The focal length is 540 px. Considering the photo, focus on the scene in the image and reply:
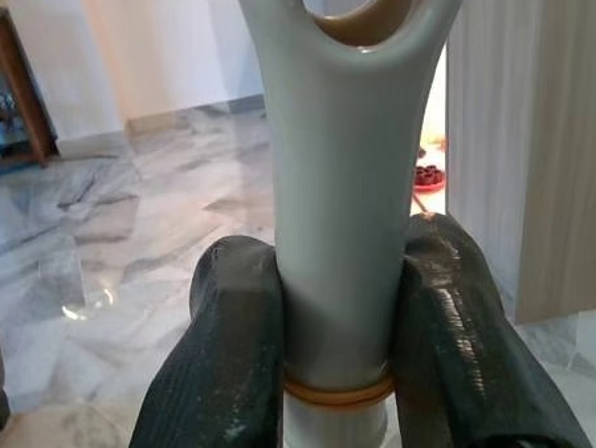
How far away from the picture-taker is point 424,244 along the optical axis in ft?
0.278

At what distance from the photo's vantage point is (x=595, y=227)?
1075 mm

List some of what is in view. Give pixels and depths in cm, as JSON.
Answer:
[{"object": "broom", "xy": [352, 118], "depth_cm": 6.5}]

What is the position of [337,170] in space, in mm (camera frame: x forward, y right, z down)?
(69, 5, -7)

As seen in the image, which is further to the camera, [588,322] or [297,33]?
[588,322]

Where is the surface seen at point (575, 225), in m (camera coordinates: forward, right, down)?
(1.067, 0.550, 0.004)

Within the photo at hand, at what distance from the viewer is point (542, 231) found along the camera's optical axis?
3.497 feet

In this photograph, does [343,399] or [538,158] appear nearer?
[343,399]

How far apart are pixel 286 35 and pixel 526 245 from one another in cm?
111.7

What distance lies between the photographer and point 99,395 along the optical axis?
3.865ft

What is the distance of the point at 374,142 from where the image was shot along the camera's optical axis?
0.221ft

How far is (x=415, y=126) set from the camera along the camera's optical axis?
0.233 ft

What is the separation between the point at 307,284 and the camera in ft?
0.264

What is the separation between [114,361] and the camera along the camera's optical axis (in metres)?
1.269

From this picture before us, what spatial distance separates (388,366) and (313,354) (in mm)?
14

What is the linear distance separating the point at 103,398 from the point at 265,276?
1.225 m

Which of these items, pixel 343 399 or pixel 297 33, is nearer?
pixel 297 33
